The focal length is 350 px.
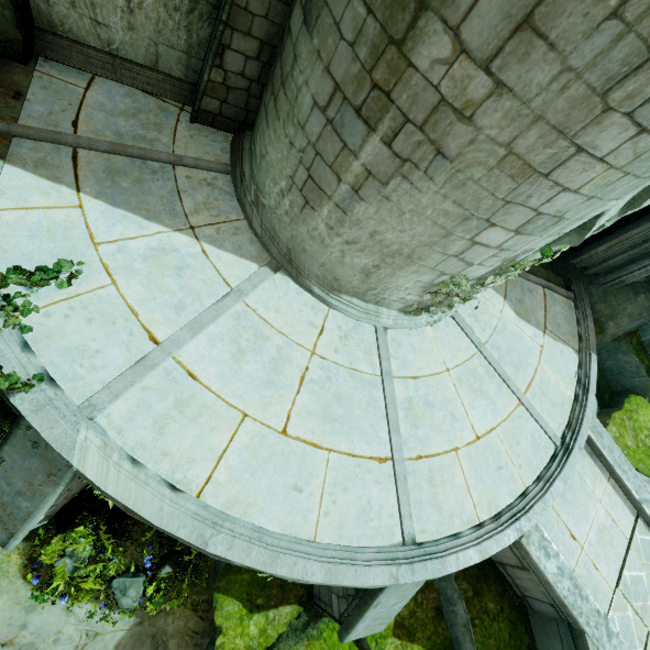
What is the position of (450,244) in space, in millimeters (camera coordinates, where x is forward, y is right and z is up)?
(5028, 1767, 1127)

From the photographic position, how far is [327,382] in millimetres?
5923

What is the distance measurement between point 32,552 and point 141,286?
526 centimetres

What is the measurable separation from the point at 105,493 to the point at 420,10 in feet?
19.7

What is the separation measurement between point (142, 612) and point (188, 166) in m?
8.47

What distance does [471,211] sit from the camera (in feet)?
14.6

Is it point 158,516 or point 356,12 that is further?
point 158,516

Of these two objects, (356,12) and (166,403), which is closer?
(356,12)

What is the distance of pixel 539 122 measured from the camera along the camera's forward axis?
345 centimetres

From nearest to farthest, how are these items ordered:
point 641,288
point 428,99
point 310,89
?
point 428,99
point 310,89
point 641,288

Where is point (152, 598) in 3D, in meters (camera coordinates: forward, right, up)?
(6.63, -3.33, -5.29)

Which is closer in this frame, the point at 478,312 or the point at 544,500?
the point at 544,500

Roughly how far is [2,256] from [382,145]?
16.5 feet

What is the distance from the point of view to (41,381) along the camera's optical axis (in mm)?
4015

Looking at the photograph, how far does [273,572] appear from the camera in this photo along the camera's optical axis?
14.4 ft

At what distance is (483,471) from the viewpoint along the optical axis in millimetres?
6678

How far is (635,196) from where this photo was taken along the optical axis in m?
5.87

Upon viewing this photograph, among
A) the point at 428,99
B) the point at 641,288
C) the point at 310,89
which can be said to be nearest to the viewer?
the point at 428,99

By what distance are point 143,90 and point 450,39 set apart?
573cm

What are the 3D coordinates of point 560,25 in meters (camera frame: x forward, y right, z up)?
(2.88, 1.87, 2.37)

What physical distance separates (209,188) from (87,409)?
413 centimetres

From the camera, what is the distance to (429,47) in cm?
339

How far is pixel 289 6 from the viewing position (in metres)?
5.18
